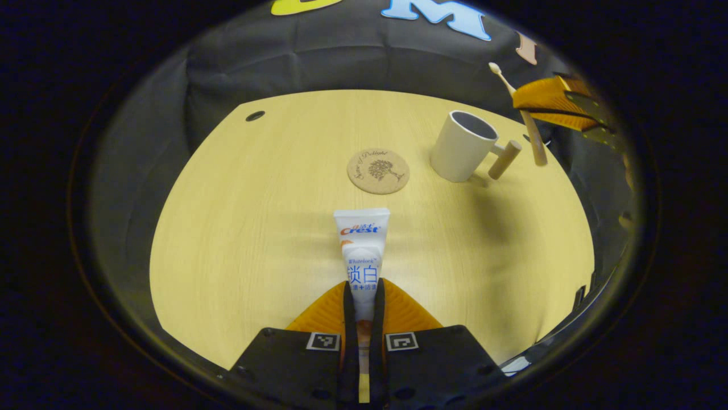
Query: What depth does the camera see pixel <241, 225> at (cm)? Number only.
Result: 20.8
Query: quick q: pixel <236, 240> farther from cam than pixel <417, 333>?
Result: yes
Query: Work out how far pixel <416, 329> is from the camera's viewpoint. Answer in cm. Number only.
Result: 7.0
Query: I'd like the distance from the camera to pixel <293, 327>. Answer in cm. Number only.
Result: 6.8
